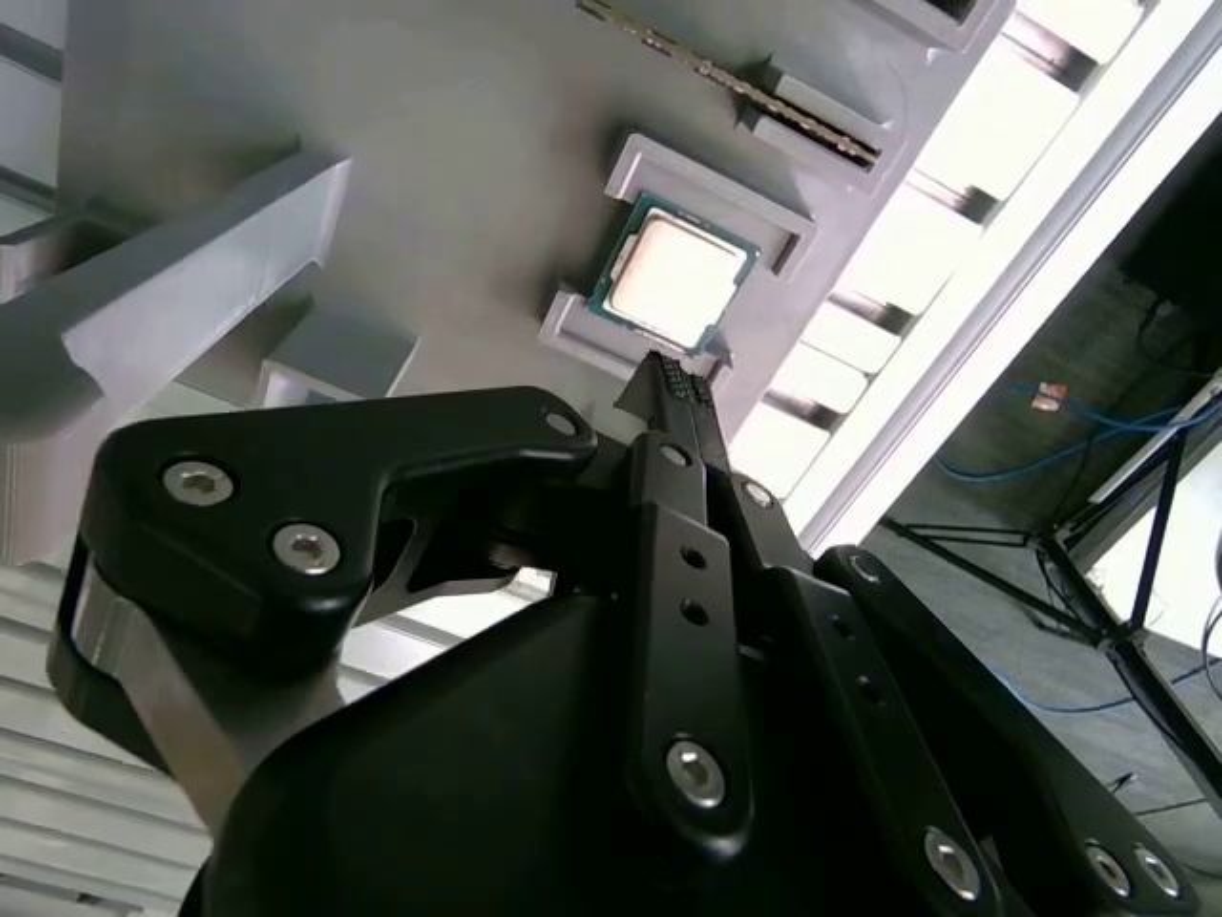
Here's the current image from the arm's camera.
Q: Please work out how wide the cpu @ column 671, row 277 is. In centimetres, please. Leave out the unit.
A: 3.6
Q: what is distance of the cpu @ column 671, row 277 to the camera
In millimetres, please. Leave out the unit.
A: 213
